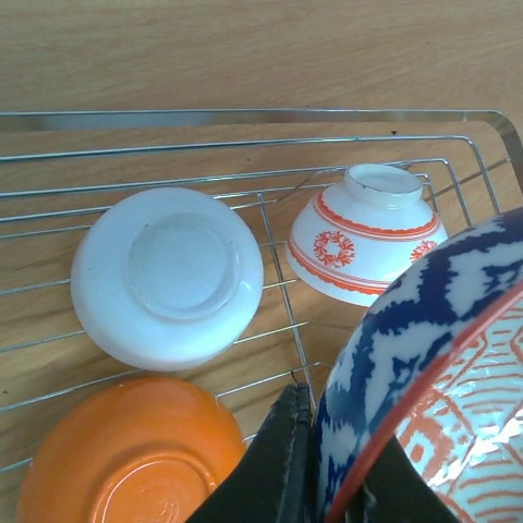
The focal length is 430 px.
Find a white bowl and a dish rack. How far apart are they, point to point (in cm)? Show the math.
White bowl: pixel (168, 272), depth ≈ 21.9 cm
Dish rack: pixel (55, 169), depth ≈ 27.8 cm
Difference in the image plane ≈ 11.7 cm
Depth difference = 27.8 - 21.9 = 5.9 cm
Distance = sqrt(difference in the image plane^2 + depth difference^2) = sqrt(11.7^2 + 5.9^2) = 13.1 cm
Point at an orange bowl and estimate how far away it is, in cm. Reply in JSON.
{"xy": [146, 449], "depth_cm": 19.5}
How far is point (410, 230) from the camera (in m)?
0.250
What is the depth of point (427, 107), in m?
0.465
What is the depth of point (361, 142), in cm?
40.4
